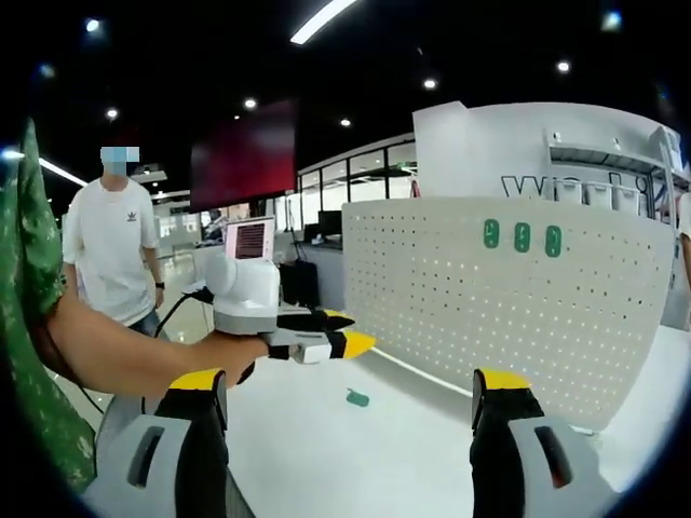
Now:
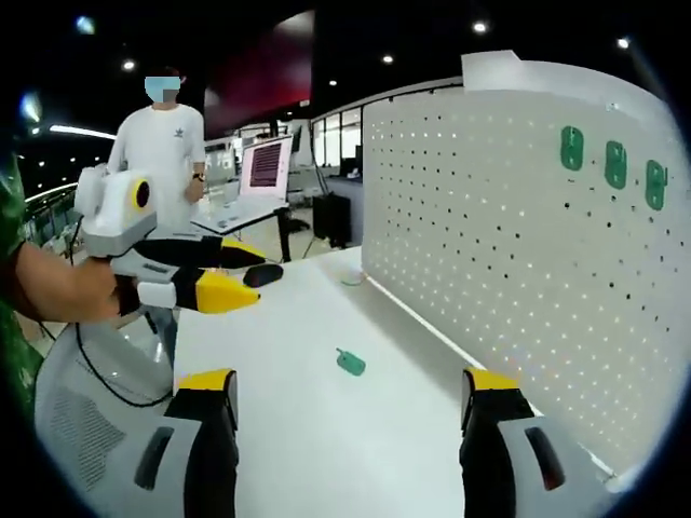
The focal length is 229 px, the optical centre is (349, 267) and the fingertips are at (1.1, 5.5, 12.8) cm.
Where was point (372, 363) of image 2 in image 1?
[373, 397]
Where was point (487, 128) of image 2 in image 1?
[434, 225]
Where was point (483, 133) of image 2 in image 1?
[431, 228]
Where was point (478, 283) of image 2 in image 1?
[438, 329]
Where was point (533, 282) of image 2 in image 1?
[474, 321]
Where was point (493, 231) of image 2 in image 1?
[444, 293]
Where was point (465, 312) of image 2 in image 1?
[432, 350]
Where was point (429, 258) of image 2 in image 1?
[401, 317]
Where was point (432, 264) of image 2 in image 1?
[404, 322]
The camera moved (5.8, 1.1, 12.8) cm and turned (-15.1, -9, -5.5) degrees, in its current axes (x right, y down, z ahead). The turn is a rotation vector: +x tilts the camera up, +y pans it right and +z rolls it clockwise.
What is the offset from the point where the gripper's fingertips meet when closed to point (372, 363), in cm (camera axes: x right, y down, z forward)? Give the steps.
In image 1: (373, 397)
Lens distortion: too large to triangulate
Depth ≈ 30.9 cm
Right of the camera ≈ 3.3 cm
Down from the camera ≈ 14.0 cm
From the fingertips = (right, down, depth) - fingertips = (3.3, 14.0, 30.9) - (1.1, 5.5, 12.8) = (2.2, 8.5, 18.1) cm
Between the fingers? no
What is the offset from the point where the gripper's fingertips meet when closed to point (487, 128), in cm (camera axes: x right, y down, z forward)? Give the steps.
In image 1: (434, 225)
Lens distortion: too large to triangulate
Depth ≈ 18.9 cm
Right of the camera ≈ 15.8 cm
Down from the camera ≈ -15.8 cm
From the fingertips = (right, down, depth) - fingertips = (15.8, -15.8, 18.9) - (1.1, 5.5, 12.8) = (14.7, -21.3, 6.1) cm
Between the fingers? no
